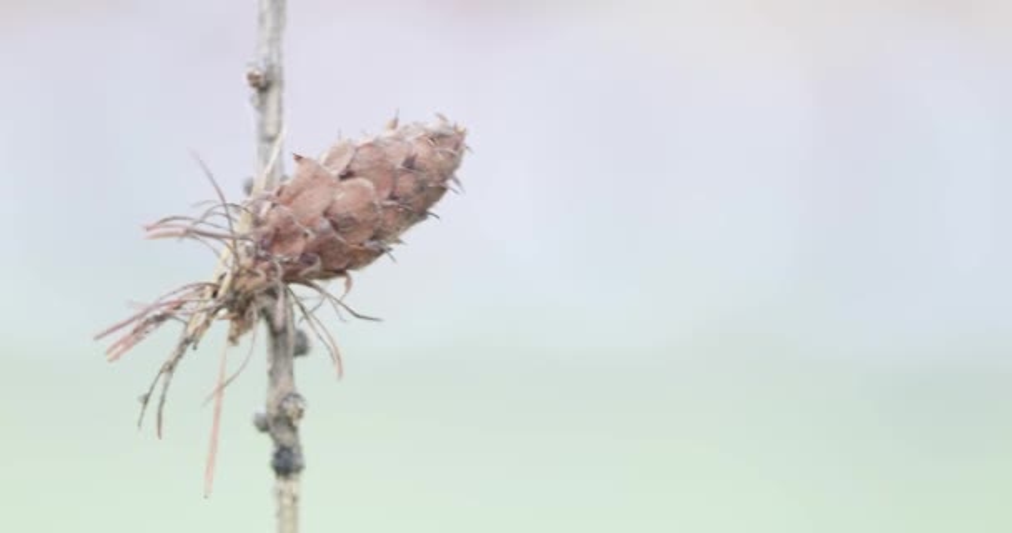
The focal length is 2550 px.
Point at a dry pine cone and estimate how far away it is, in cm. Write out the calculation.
Pixel: (357, 199)
Opposite edges: (265, 254), (465, 134)
Span in pixels = √((465 - 265)² + (254 - 134)²) = 233 px
Actual span ≈ 3.3 cm
Depth = focal length × actual span / span in pixels = 2550 × 3.3 / 233 = 36.1 cm
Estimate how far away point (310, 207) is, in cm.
36.3
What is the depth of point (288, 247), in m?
0.365
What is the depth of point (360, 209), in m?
0.360
